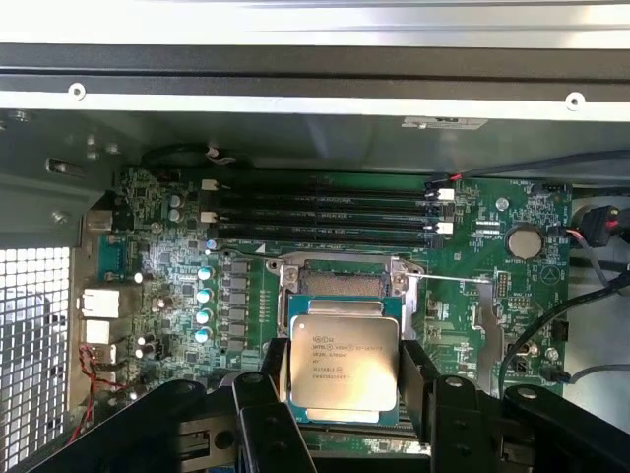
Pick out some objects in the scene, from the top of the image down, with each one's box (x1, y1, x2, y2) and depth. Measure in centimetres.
black cable: [140, 143, 209, 168]; 21.6 cm
black cable: [450, 150, 630, 180]; 18.8 cm
green motherboard: [99, 166, 571, 393]; 26.6 cm
black cable: [573, 187, 630, 199]; 25.7 cm
black RAM slot: [203, 196, 452, 217]; 24.7 cm
black RAM slot: [214, 203, 449, 222]; 26.1 cm
black RAM slot: [217, 221, 436, 237]; 25.7 cm
black RAM slot: [217, 228, 442, 248]; 25.4 cm
black cable: [565, 229, 608, 287]; 22.0 cm
black cable: [570, 257, 630, 273]; 26.1 cm
metal CPU socket: [290, 312, 399, 411]; 14.2 cm
red wire: [67, 345, 126, 444]; 24.8 cm
black RAM slot: [298, 423, 417, 440]; 25.4 cm

